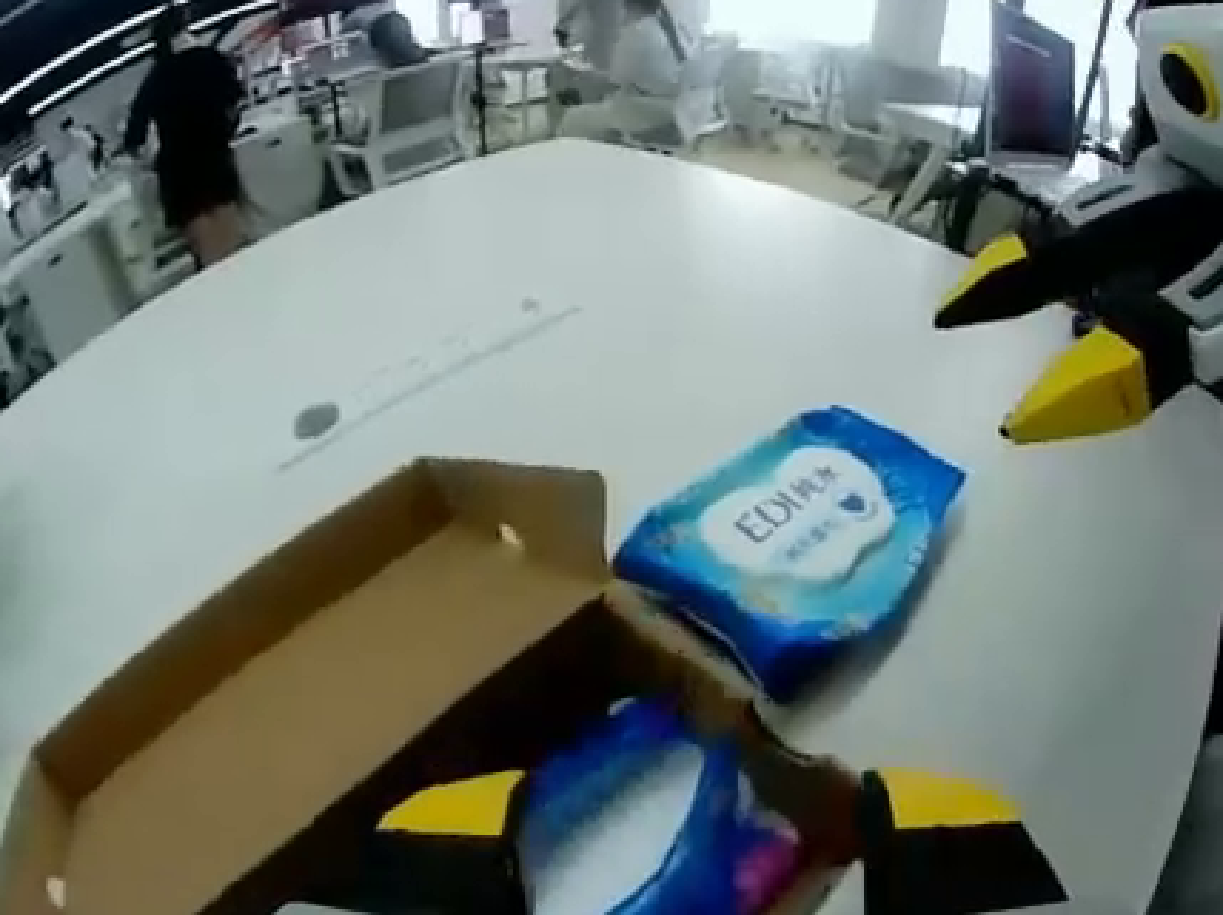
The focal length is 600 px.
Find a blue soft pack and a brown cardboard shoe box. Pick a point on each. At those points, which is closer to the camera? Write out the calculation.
Blue soft pack: pixel (788, 551), depth ≈ 28.0 cm
Brown cardboard shoe box: pixel (440, 631), depth ≈ 21.1 cm
Comparison: 21.1 < 28.0
Closer to the camera: brown cardboard shoe box
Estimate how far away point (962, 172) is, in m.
0.673
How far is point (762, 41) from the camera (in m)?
3.785
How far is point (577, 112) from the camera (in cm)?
243.5
